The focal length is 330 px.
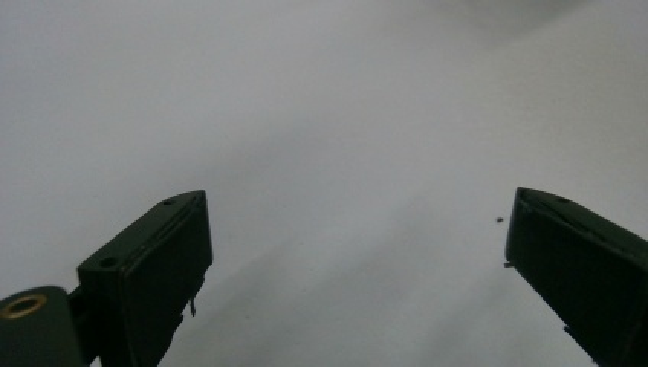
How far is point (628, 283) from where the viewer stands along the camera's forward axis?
0.197 feet

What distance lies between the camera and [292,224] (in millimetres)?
132

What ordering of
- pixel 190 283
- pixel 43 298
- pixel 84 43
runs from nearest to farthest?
pixel 43 298, pixel 190 283, pixel 84 43

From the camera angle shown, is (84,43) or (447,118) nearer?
(447,118)

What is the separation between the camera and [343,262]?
0.406 feet

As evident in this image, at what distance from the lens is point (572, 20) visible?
0.807 ft

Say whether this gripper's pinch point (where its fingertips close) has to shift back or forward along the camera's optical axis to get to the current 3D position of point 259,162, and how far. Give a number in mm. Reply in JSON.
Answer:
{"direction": "forward", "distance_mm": 37}

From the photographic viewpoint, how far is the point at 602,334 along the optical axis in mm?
65

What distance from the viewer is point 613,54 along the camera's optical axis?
22.1cm

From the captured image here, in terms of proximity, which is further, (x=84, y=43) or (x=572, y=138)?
(x=84, y=43)

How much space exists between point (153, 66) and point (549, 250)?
20.2 cm

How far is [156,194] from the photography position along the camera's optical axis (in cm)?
13.6

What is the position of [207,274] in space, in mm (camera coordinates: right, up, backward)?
(-41, -33, -118)

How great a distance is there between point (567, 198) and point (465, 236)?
0.186 feet

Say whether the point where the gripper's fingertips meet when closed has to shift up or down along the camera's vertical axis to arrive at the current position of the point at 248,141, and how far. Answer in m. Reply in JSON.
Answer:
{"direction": "up", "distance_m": 0.026}

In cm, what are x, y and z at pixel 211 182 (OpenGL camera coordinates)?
(-4.8, 0.0, -14.2)

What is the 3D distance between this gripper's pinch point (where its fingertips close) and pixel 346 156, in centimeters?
4.6

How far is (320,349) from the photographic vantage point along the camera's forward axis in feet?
0.35

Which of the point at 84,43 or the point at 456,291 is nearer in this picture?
the point at 456,291

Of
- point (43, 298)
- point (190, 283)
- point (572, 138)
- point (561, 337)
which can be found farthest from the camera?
point (572, 138)

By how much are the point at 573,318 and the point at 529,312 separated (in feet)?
0.17

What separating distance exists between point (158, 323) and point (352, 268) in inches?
2.80

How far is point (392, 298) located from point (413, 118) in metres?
0.10

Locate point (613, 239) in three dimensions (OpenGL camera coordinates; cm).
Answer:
(5.8, -1.1, -6.5)

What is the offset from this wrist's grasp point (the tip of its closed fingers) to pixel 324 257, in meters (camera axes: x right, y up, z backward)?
(-0.010, -0.021, -0.012)

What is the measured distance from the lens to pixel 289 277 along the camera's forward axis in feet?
0.39

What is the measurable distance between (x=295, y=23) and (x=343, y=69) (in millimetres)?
57
